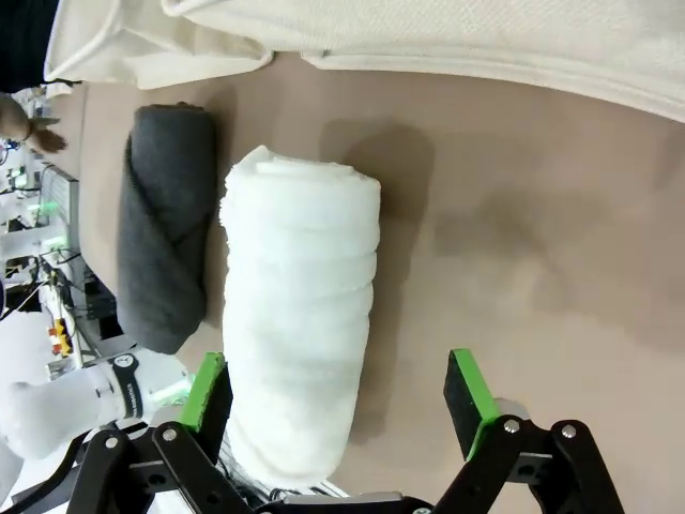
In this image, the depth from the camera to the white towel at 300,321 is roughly 7.6 inches.
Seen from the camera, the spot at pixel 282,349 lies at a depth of 7.8 inches.
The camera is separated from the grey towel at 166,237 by 11.6 inches.
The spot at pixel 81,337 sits 56.3 inches from the camera.
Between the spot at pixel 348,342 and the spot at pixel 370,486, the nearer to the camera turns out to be the spot at pixel 348,342.
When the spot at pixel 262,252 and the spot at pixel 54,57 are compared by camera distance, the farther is the spot at pixel 54,57.
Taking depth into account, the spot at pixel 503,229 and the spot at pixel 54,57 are 19.3 inches apart.
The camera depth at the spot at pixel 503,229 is 7.3 inches.
